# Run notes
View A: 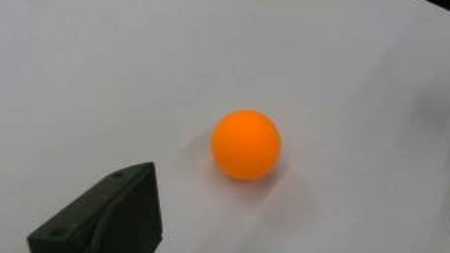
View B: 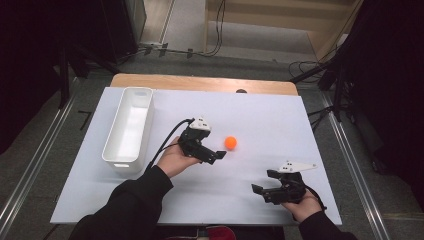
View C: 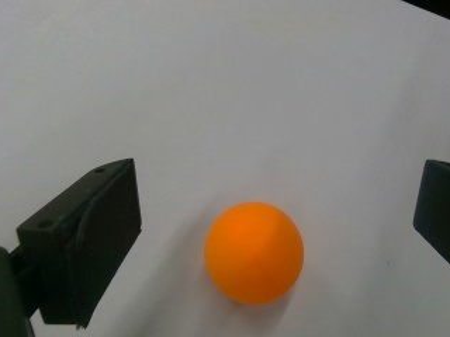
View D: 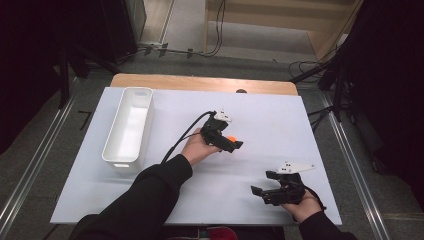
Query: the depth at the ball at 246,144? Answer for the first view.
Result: 6.8 inches
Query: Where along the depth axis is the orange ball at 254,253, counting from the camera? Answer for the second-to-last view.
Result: 4.3 inches
